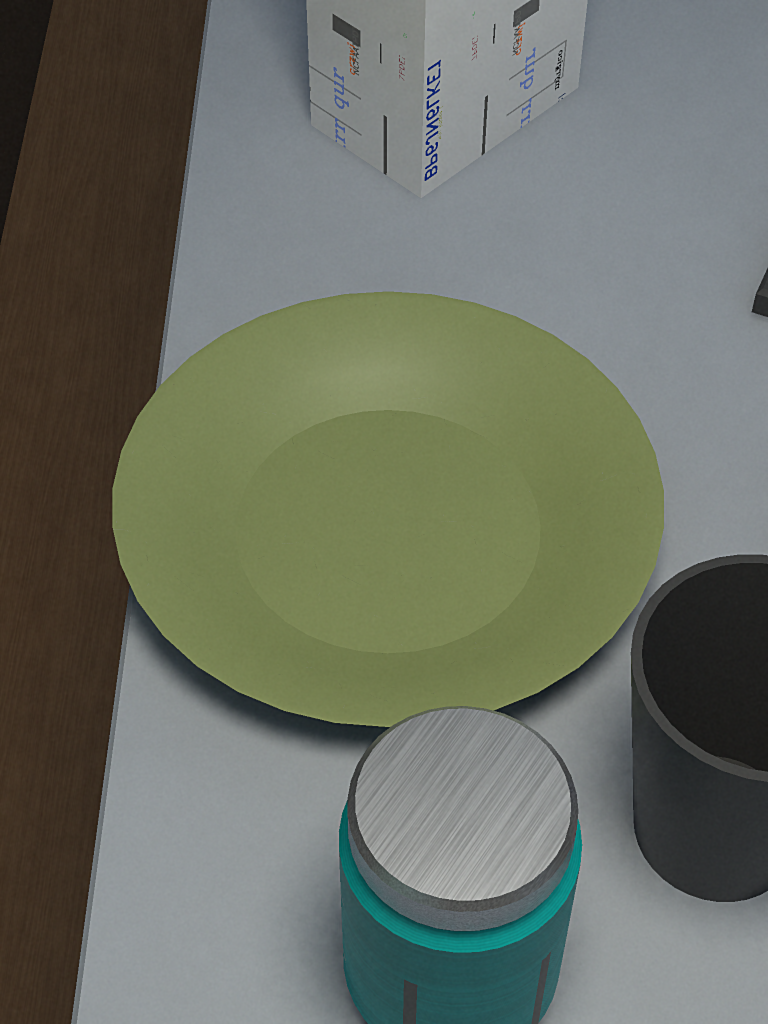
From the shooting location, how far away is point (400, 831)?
449 millimetres

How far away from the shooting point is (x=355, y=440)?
0.65 meters

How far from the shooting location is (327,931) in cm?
54.1

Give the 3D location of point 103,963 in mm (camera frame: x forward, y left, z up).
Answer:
(534, 83, -134)

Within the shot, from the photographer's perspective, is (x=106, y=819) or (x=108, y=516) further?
(x=108, y=516)

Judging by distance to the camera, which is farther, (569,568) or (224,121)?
(224,121)

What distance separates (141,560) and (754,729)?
0.674 ft

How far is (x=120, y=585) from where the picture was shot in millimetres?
1610

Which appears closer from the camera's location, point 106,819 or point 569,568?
point 106,819

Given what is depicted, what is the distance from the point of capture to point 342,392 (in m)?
0.66

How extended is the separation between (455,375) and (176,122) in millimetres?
1407

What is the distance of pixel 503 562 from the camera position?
61.9 centimetres

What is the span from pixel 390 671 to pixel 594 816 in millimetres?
80

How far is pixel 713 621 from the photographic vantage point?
525 millimetres

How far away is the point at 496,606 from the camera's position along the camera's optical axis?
608mm

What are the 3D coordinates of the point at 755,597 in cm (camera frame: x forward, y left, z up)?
(51.9, -10.7, -2.5)

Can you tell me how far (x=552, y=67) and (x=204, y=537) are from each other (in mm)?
270
